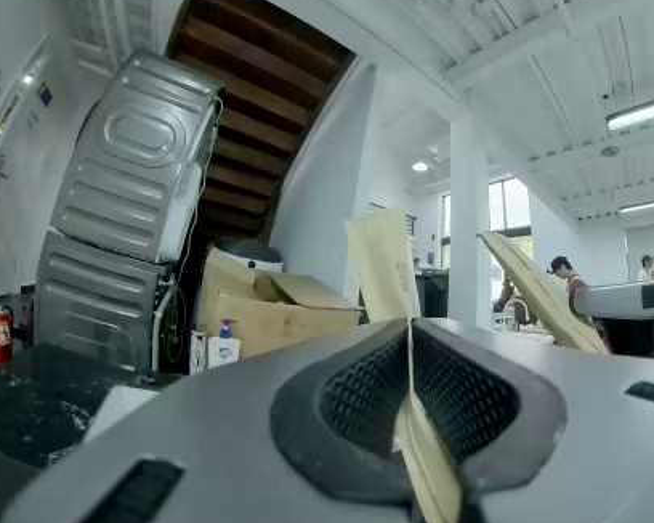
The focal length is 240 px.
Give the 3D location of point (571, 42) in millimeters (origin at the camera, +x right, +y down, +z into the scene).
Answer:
(1649, -1510, 672)

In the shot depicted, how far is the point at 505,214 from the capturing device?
438.8 centimetres

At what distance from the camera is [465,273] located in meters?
1.494

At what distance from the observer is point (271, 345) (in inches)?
33.83

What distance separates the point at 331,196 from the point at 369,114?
22.82 inches

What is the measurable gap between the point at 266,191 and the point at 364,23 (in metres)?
1.726

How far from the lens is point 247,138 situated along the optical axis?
200.4cm

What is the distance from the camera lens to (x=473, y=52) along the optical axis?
44.74 inches

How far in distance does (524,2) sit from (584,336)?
194.9cm

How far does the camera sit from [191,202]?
1124mm

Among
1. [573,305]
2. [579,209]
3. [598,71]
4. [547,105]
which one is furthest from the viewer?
[579,209]

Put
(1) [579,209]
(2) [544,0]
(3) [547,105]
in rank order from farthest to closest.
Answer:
(1) [579,209] → (3) [547,105] → (2) [544,0]

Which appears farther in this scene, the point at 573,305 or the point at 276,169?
the point at 276,169

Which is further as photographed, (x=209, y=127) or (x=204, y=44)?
(x=204, y=44)

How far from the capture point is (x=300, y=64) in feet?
4.886

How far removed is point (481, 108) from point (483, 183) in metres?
0.795

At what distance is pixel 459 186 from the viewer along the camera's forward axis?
5.210 ft

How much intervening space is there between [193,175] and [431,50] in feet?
5.880

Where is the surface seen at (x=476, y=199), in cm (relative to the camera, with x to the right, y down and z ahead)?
(104.2, -40.8, 144.3)

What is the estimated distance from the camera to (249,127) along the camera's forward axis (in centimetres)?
184.2

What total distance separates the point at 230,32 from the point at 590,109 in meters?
3.279

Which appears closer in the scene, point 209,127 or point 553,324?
point 553,324

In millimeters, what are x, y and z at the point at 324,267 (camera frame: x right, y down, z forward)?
(-15, 33, 1452)
